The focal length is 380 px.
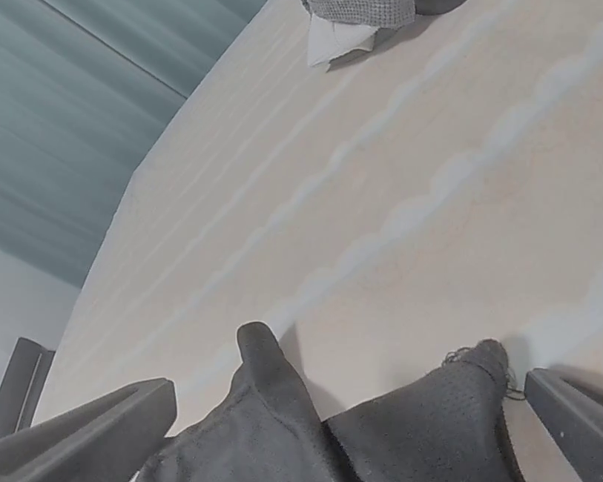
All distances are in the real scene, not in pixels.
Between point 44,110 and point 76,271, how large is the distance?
3.649 ft

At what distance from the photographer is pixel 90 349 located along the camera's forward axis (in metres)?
0.582

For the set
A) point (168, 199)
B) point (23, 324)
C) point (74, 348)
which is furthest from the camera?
point (23, 324)

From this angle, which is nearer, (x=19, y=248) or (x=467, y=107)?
(x=467, y=107)

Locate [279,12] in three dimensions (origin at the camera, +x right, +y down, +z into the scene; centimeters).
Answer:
(-5.0, -45.1, 68.7)

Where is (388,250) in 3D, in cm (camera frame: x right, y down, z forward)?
(3.6, 0.4, 16.0)

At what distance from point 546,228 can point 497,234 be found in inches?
0.69

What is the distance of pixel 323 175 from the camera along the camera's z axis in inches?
9.14

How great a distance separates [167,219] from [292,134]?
0.290 m

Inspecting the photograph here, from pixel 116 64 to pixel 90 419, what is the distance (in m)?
1.689

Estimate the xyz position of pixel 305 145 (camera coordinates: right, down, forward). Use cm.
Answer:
(0.3, -6.8, 27.1)

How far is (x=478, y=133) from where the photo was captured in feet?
0.474

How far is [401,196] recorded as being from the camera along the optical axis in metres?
0.168

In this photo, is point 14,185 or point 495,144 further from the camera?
point 14,185

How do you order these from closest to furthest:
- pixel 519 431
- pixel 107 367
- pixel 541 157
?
1. pixel 519 431
2. pixel 541 157
3. pixel 107 367

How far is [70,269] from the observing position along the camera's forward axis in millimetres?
2285

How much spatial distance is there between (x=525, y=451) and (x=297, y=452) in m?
0.079

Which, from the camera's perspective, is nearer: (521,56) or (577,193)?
(577,193)

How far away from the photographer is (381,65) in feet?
0.778

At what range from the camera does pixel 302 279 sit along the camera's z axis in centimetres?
20.1

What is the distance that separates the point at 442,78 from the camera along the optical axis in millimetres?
179

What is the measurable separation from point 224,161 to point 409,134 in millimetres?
286

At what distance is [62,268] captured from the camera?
7.446 feet
